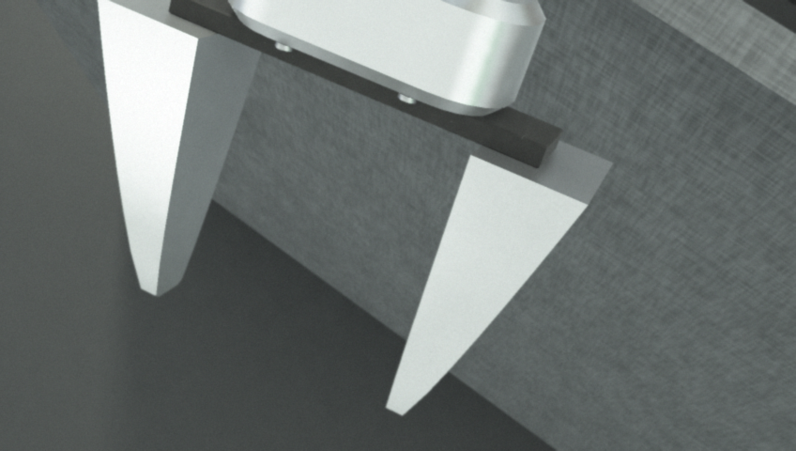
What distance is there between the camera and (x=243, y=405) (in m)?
1.095

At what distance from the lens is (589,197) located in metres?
0.246

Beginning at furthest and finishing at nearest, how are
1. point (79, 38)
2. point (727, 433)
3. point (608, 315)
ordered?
point (79, 38), point (727, 433), point (608, 315)

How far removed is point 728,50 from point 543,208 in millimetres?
106

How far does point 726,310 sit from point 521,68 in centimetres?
26.2

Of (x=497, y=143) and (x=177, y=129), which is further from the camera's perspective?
(x=177, y=129)

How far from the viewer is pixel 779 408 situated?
0.539m

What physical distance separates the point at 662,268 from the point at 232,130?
0.817 ft

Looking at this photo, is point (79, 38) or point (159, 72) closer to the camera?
point (159, 72)

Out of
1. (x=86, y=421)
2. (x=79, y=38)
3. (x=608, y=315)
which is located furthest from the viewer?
(x=86, y=421)

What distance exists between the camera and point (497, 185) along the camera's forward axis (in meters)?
0.248

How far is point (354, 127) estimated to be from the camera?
605mm

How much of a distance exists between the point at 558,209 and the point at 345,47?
0.207ft

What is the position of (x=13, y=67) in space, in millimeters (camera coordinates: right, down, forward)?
(-439, -181, 1201)

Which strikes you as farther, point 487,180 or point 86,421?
point 86,421

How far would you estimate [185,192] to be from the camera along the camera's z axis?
0.963ft

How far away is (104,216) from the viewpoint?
1152mm

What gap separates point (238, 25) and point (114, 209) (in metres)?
0.926

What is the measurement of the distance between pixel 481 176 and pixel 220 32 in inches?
3.10

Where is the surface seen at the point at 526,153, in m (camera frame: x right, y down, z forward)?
(0.031, -0.017, 0.253)

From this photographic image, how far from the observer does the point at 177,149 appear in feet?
0.911

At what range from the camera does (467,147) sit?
514 mm

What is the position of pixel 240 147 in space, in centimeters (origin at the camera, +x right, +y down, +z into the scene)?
(-12.6, -6.3, 84.4)
